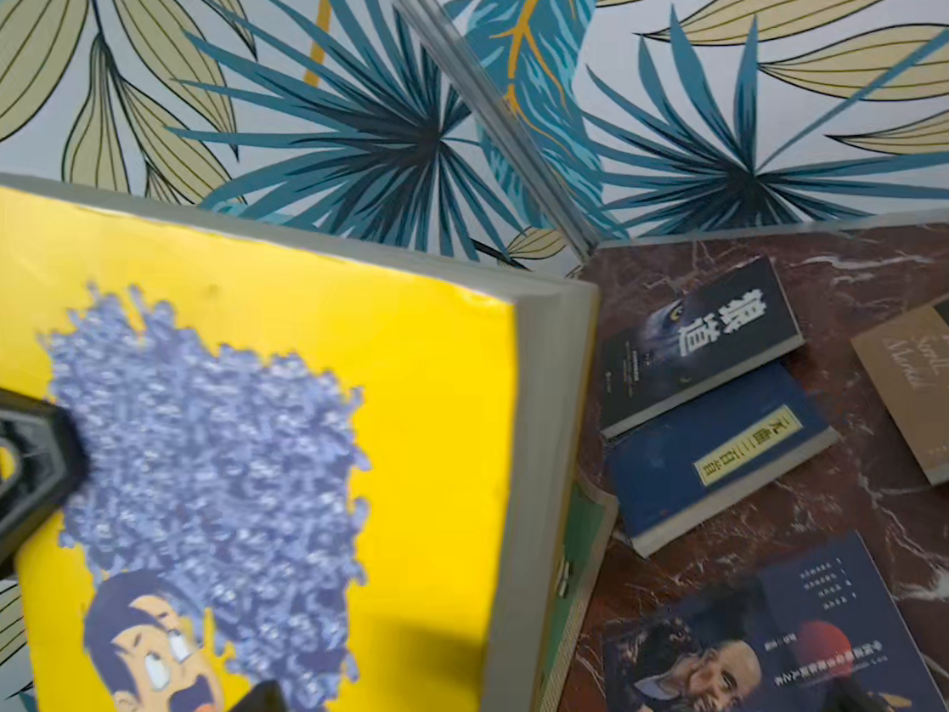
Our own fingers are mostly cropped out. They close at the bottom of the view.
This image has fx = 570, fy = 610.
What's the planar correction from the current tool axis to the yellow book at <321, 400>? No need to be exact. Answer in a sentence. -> Move the gripper 42 millimeters to the left and 38 millimeters up.
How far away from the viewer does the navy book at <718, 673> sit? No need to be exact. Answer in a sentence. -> It's about 397 millimeters away.
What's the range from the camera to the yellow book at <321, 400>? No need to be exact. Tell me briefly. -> Estimated at 104 millimeters.
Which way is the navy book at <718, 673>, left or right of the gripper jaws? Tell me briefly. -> Right, as far as I can tell.
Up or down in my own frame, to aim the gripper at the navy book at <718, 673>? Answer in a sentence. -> In the gripper's own frame, the vertical direction toward the navy book at <718, 673> is down.
